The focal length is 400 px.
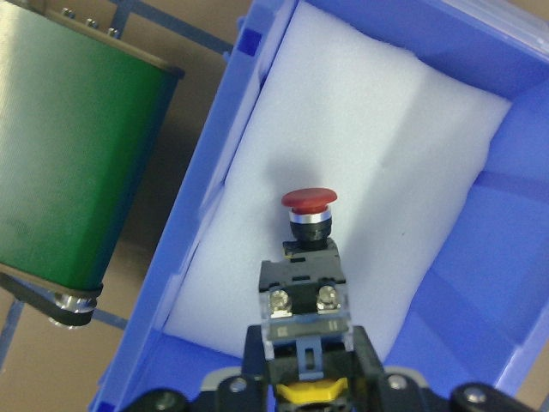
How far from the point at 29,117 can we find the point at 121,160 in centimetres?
5.9

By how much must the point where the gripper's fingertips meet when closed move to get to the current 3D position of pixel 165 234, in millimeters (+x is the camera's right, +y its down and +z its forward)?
(-64, -44, 27)

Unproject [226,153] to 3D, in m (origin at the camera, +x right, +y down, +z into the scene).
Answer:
(-0.027, -0.029, 0.217)

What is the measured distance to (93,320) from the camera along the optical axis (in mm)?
339

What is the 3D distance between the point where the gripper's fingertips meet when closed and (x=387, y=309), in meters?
0.177

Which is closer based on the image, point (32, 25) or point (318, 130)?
point (32, 25)

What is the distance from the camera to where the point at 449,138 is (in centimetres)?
29.5

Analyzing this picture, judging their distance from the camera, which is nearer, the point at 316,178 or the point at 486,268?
the point at 486,268

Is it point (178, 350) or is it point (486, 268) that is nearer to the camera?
point (486, 268)

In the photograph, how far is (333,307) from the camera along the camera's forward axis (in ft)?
0.452

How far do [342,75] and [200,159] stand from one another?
0.487 ft

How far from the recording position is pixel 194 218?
0.187 m

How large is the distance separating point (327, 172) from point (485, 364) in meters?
0.158

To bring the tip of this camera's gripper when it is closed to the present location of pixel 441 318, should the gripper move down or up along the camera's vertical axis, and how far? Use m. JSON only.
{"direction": "down", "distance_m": 0.021}

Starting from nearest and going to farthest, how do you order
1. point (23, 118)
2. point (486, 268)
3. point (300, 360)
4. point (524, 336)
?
point (300, 360), point (524, 336), point (23, 118), point (486, 268)

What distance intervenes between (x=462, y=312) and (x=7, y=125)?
1.016 feet

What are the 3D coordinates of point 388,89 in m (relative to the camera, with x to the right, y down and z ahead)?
(0.080, -0.084, 0.287)

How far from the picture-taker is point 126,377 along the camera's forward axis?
0.199m

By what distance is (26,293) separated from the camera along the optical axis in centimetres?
26.4

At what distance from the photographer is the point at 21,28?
229 millimetres

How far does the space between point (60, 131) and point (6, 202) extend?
0.186 feet

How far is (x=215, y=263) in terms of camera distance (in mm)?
303

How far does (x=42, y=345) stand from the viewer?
0.342 m

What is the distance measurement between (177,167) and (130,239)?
0.234 feet

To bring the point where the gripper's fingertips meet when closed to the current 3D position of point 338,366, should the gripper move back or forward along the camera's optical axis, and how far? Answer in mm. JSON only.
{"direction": "back", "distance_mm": 24}

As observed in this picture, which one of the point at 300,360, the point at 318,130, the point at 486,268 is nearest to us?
the point at 300,360

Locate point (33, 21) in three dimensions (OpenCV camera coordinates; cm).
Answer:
(-14.0, -10.7, 22.8)
